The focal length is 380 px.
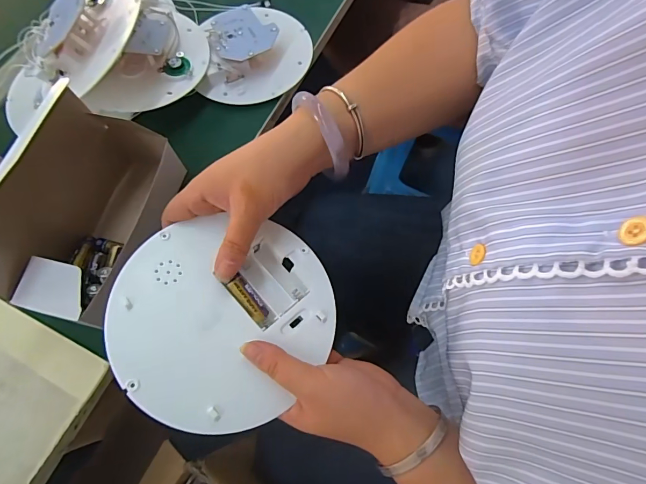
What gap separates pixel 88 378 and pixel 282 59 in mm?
381

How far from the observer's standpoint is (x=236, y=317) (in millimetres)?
272

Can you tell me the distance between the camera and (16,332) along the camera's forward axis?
0.338 meters

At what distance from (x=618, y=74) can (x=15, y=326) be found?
0.478 meters

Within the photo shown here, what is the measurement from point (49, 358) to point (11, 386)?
3.4cm

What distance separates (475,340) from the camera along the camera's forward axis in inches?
13.50

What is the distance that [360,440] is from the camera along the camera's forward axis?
24.7 cm

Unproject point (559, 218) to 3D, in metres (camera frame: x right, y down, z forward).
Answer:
(0.114, -0.011, 0.185)

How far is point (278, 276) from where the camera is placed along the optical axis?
30.4cm

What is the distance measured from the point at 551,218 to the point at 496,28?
147 millimetres

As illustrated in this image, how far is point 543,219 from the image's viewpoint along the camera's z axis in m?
0.190

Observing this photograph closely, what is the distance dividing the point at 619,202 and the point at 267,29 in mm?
394

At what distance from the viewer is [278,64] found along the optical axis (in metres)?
0.444

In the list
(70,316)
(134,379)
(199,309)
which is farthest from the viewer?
(70,316)

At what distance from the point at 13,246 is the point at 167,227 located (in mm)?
152

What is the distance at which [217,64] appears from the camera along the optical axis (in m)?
0.421

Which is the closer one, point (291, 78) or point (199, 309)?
point (199, 309)

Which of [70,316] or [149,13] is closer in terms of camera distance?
[70,316]

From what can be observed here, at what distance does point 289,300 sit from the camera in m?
0.286

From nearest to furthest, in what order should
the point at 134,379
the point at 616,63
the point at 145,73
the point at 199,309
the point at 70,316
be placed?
the point at 616,63
the point at 134,379
the point at 199,309
the point at 70,316
the point at 145,73

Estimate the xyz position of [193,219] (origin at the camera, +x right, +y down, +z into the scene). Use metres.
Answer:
(-0.097, -0.017, 0.289)

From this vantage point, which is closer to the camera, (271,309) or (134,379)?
(134,379)

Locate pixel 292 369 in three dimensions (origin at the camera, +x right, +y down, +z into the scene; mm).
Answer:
(-19, 81, 244)
